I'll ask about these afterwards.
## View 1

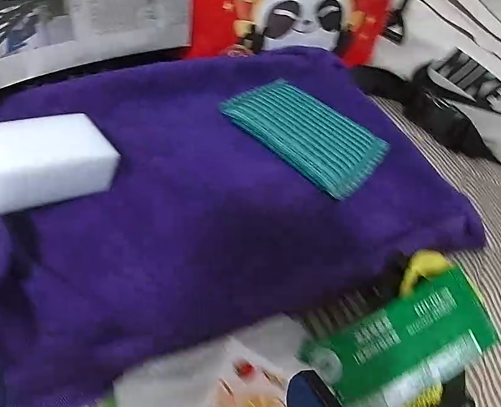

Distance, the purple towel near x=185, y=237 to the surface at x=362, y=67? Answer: I'd say 31.5cm.
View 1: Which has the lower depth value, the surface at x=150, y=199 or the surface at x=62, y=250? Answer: The surface at x=62, y=250 is nearer the lens.
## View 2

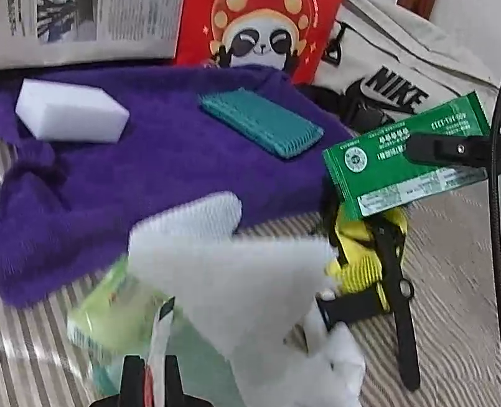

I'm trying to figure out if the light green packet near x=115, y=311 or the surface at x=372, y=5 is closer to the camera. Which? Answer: The light green packet near x=115, y=311 is closer to the camera.
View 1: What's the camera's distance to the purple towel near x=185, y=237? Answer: 22.8cm, roughly.
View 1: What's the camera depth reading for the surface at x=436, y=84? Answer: It's roughly 39.7cm from the lens.
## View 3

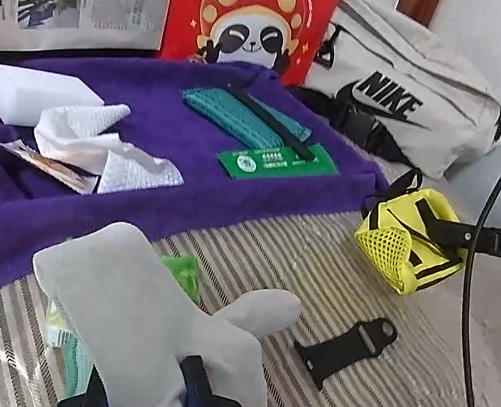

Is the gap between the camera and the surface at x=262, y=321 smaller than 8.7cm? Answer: No.
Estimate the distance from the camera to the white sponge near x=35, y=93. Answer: The white sponge near x=35, y=93 sits about 23.4cm away.
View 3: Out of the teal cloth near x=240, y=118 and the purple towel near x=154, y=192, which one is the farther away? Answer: The teal cloth, by depth.
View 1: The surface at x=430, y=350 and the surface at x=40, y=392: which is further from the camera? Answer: Probably the surface at x=430, y=350.
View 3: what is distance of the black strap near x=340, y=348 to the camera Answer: 23.3cm from the camera.
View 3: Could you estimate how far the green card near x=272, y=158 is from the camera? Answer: That's 34.4cm.
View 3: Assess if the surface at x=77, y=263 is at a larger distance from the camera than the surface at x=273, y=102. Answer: No.
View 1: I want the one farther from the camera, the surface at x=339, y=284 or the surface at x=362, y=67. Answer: The farther one is the surface at x=362, y=67.
